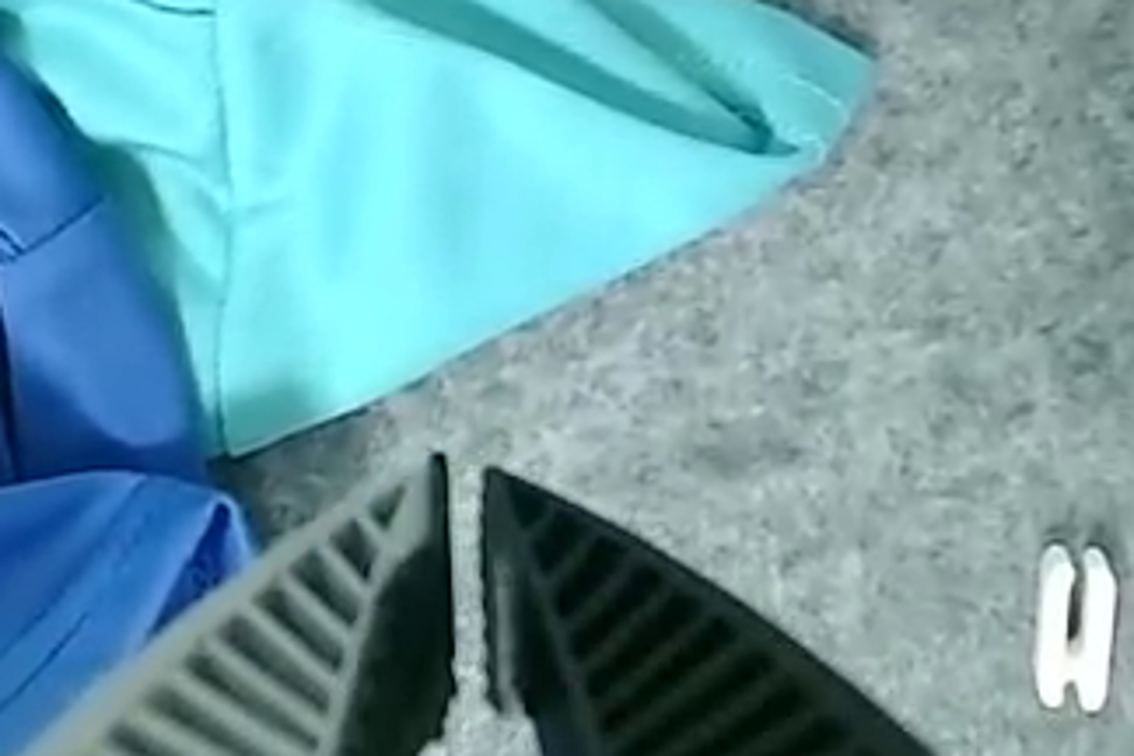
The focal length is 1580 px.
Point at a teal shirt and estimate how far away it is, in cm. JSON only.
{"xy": [376, 134], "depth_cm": 20.8}
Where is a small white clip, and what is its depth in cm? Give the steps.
Location: (1076, 642)
Edge pixels: (1071, 690), (1081, 550)
Size in pixels = sqrt((1081 - 1071)**2 + (690 - 550)**2) = 140 px
Physical size ~ 2.0 cm
Distance from the camera = focal length * physical size / size in pixels = 1580 * 2.0 / 140 = 22.6 cm
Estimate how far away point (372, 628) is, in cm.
10.6
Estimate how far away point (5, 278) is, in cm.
21.0
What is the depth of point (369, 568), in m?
0.113
